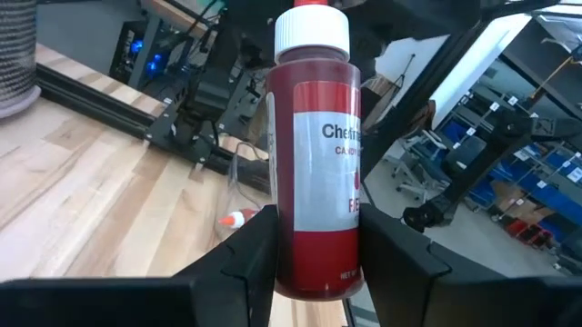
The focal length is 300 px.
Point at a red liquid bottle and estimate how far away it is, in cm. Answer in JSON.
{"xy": [313, 163], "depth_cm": 9.1}
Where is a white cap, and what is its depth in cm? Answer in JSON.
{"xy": [312, 33], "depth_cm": 9.6}
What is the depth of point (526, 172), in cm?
496.1
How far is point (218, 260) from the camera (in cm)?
6.5
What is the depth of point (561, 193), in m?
4.816
